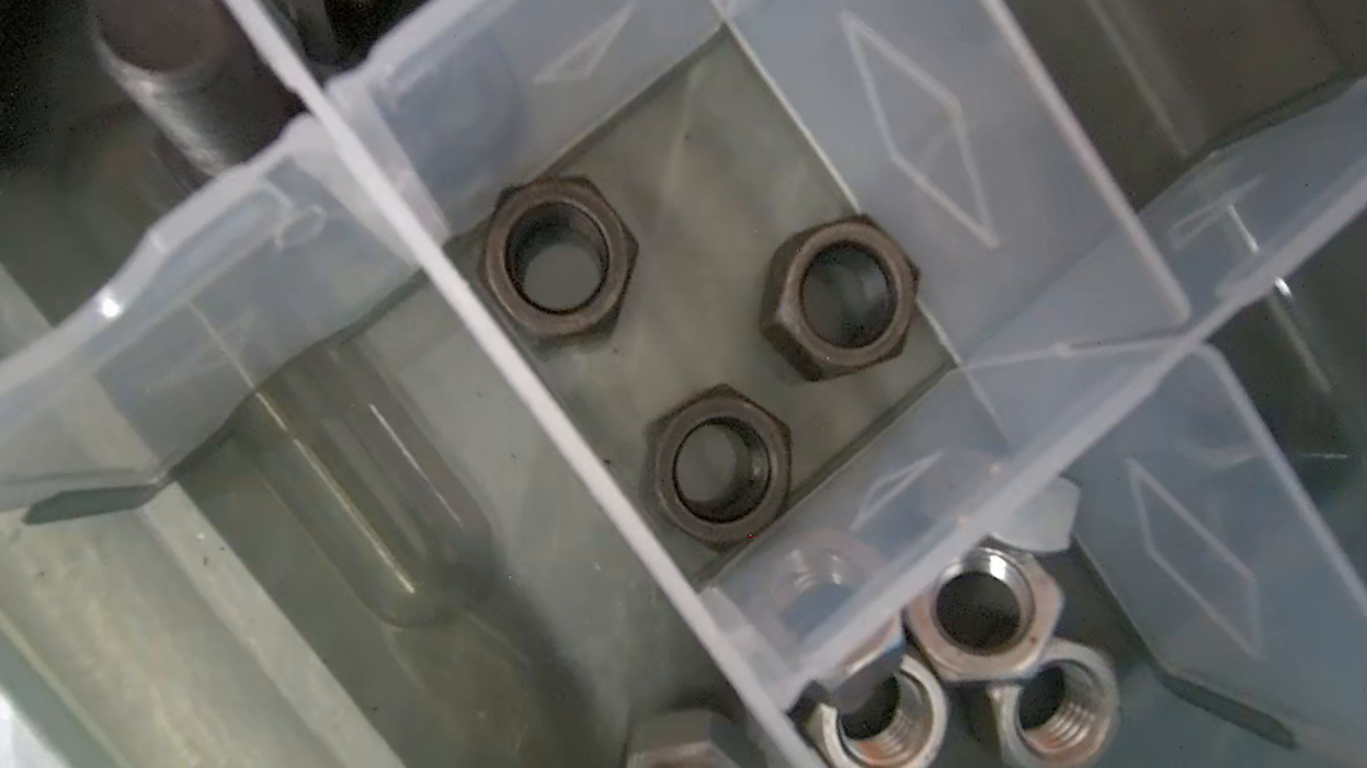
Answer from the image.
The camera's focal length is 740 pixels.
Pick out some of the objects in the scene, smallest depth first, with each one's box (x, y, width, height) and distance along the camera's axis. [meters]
- dark brown hex nut: [481, 177, 157, 167]; 0.122 m
- dark brown hex nut: [648, 385, 142, 164]; 0.128 m
- silver hex nut: [903, 542, 161, 145]; 0.128 m
- dark brown hex nut: [761, 217, 158, 163]; 0.130 m

